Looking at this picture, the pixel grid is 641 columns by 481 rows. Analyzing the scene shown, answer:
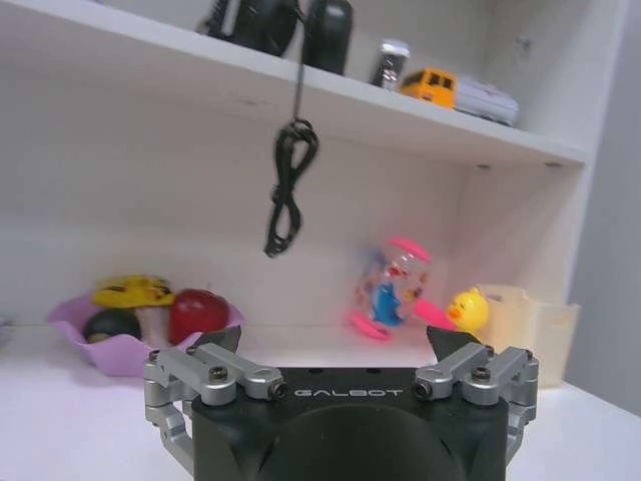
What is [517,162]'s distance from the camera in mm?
639

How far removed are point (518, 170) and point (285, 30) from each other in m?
0.486

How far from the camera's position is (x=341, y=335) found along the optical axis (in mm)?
664

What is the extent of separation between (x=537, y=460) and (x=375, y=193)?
1.502 feet

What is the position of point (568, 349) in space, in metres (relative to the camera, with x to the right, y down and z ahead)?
(0.360, 0.152, 0.554)

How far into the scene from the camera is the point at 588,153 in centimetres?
57.0

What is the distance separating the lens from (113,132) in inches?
20.68

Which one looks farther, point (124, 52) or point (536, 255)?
point (536, 255)

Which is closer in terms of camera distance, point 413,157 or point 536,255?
point 536,255

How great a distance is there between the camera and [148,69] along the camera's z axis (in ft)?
1.315

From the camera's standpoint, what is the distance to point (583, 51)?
23.21 inches

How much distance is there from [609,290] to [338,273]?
501mm

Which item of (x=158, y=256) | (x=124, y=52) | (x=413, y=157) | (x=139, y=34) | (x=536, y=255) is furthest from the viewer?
(x=413, y=157)

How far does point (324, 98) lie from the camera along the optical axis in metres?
0.423

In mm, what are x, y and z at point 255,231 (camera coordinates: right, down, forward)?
(-96, -18, 627)

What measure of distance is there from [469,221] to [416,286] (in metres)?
0.213

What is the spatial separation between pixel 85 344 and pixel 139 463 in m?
0.140

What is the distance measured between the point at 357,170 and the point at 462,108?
7.57 inches

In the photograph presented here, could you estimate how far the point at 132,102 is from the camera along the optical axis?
52.8 cm

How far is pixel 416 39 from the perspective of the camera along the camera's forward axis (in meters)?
0.694

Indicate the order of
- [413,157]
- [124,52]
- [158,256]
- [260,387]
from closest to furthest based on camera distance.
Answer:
[260,387] < [124,52] < [158,256] < [413,157]

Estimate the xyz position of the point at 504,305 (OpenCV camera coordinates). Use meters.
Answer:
(0.269, 0.089, 0.556)
